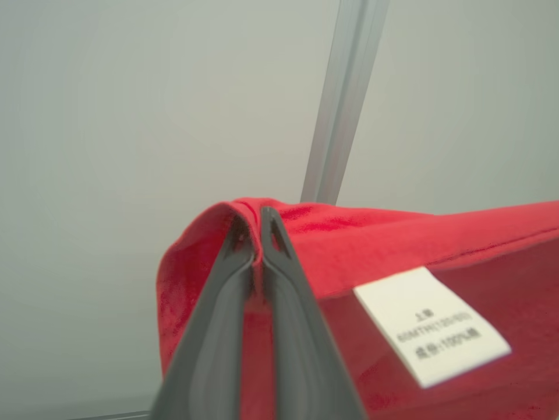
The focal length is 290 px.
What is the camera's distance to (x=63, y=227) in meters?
0.312

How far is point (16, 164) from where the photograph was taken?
0.256 metres

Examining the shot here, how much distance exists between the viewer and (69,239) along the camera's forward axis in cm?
32.2

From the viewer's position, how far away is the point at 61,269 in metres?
0.335

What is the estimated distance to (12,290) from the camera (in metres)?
0.323

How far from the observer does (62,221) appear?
309mm

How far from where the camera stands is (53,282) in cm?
33.9
